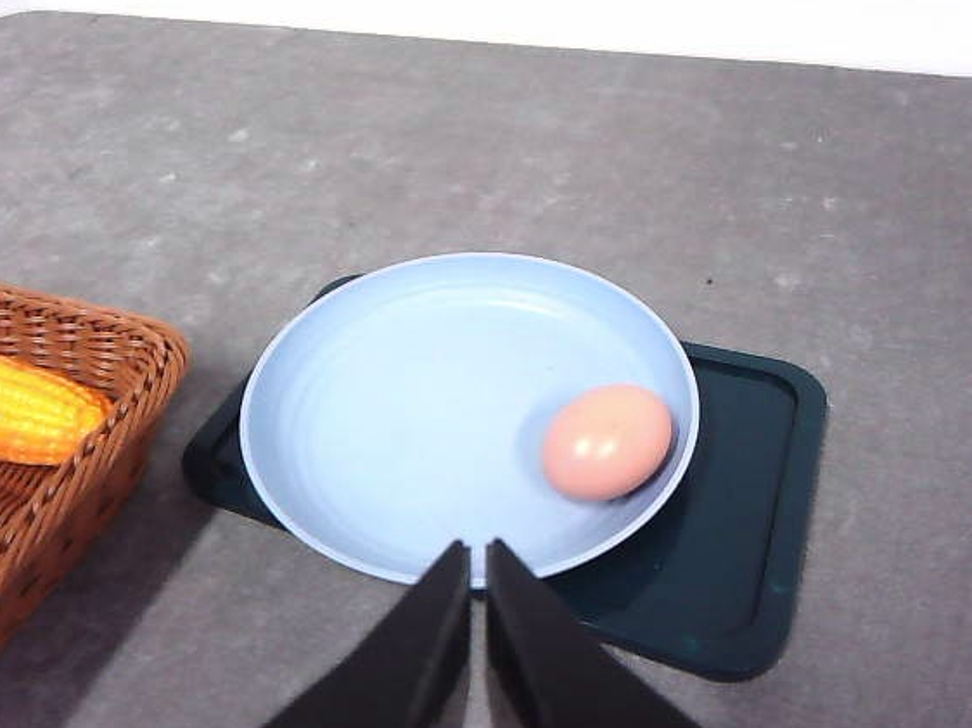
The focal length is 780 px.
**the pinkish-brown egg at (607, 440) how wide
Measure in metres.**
About 0.050 m.

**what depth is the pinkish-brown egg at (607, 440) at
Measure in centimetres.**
Roughly 30.1 cm from the viewpoint.

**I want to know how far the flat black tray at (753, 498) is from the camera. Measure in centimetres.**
Roughly 32.4 cm.

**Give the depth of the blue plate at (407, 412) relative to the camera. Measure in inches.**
Estimated at 14.4 in.

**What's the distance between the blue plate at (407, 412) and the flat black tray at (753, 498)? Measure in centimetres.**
Somewhere around 15.6 cm.

